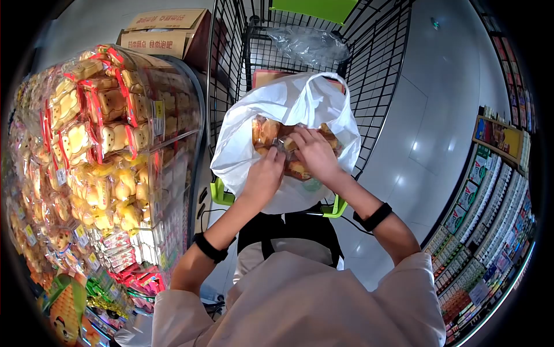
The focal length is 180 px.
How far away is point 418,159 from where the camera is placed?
4.335ft

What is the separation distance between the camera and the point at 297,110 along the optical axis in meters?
0.34

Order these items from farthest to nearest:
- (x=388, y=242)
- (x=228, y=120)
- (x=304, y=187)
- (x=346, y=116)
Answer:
(x=304, y=187), (x=228, y=120), (x=346, y=116), (x=388, y=242)

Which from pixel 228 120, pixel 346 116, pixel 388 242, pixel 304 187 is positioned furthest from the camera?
pixel 304 187

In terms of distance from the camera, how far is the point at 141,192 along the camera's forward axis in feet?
1.11

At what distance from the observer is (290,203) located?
1.313 feet

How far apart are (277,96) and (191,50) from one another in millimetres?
498

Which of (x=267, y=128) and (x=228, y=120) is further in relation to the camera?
(x=267, y=128)

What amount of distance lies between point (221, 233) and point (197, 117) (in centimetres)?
43.6

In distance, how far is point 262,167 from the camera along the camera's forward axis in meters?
0.34

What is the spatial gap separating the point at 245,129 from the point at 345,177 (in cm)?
26.3

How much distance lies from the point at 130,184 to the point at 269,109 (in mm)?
353

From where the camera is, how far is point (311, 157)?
0.34 metres

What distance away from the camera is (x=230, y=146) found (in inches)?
16.06

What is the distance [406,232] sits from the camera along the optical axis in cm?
23.5

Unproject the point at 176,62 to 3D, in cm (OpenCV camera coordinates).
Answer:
(-34.6, -40.3, 47.5)

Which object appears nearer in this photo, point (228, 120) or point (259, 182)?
point (259, 182)

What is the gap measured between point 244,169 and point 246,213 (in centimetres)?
11.5

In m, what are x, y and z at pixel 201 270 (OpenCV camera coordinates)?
(-0.127, 0.173, 0.267)

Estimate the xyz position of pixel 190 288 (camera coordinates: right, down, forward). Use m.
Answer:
(-0.150, 0.208, 0.251)

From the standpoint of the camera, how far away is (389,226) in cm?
25.3

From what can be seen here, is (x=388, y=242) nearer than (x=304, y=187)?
Yes

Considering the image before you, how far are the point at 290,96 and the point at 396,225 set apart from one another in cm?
33.5
